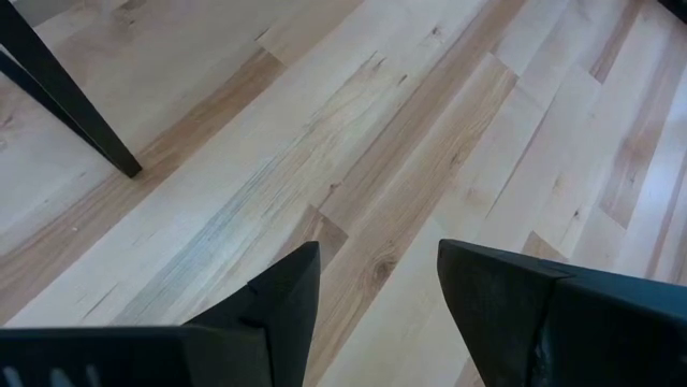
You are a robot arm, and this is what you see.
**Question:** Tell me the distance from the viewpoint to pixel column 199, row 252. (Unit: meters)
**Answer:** Around 0.244 m

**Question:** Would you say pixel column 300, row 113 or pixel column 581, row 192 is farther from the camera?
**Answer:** Pixel column 581, row 192

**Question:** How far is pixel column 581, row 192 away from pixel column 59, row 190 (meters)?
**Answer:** Around 0.448 m

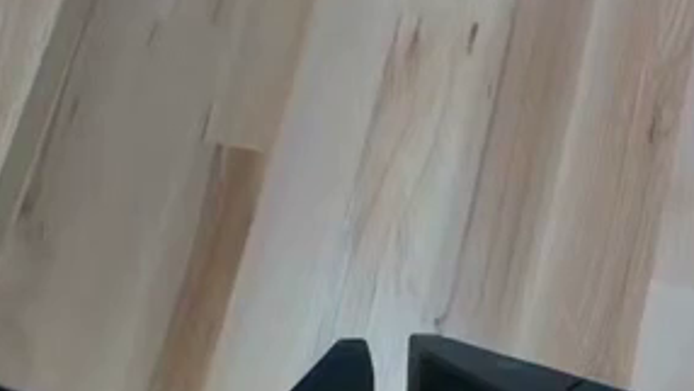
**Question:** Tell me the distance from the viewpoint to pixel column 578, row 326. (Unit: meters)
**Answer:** Around 0.321 m

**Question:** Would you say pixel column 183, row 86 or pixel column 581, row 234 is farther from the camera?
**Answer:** Pixel column 183, row 86

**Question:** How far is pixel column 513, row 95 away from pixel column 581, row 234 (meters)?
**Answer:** Around 0.070 m

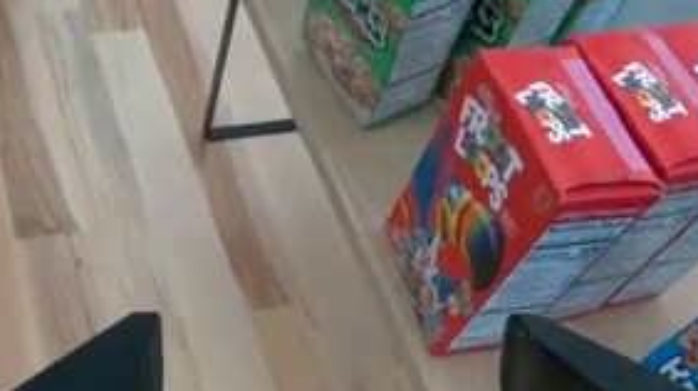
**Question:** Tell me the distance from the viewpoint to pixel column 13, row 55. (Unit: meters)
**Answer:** Around 0.594 m

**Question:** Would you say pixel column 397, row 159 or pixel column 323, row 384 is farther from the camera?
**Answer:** Pixel column 323, row 384

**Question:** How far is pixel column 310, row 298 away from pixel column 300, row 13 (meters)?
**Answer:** Around 0.189 m

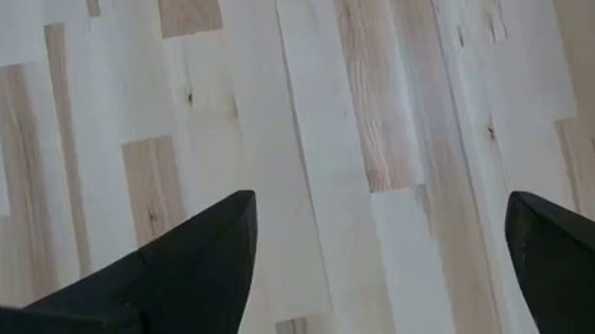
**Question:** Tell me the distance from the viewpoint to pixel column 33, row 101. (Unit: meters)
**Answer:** Around 0.378 m

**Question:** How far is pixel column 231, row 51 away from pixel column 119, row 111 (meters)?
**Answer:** Around 0.096 m

